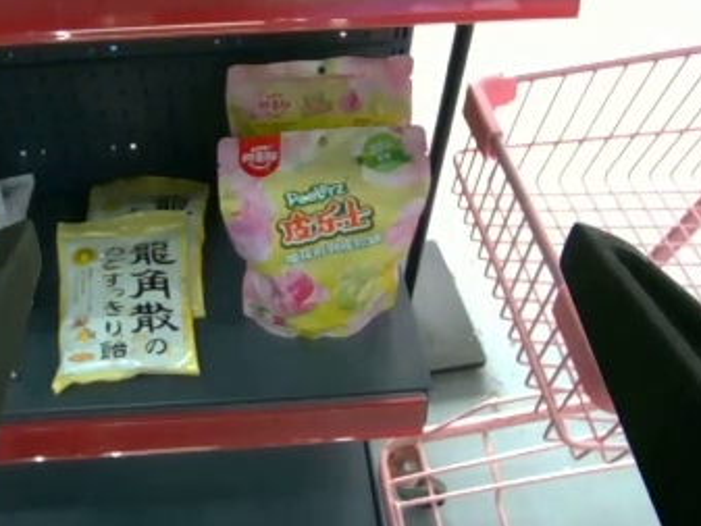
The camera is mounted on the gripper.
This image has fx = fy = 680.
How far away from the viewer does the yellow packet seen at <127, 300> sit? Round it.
62 centimeters
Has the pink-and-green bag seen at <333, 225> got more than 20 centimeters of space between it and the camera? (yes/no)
Yes
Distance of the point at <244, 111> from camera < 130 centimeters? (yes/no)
Yes
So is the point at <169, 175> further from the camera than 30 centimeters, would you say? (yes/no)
Yes
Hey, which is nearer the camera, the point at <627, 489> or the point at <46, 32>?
The point at <46, 32>
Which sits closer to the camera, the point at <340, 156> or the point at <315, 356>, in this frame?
The point at <340, 156>
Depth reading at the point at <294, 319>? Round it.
63 centimeters
